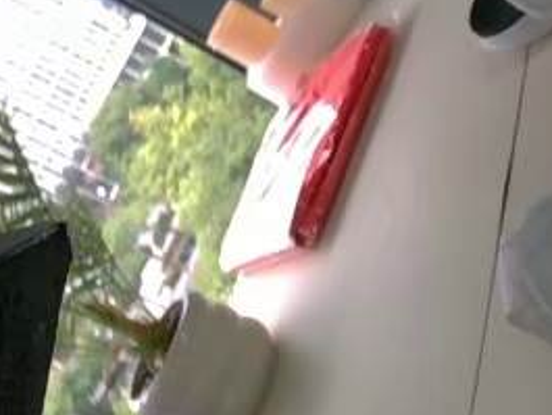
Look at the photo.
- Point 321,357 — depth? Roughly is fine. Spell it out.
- fifty-three centimetres
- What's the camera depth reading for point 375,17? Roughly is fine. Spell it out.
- seventy-seven centimetres
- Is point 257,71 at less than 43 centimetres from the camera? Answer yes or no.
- no
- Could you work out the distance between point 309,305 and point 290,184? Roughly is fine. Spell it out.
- ten centimetres
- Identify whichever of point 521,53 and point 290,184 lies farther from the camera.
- point 290,184
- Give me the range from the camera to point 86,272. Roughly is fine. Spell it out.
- fifty-five centimetres
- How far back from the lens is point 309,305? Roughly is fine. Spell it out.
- fifty-nine centimetres
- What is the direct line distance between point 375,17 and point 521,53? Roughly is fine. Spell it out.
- thirty-three centimetres
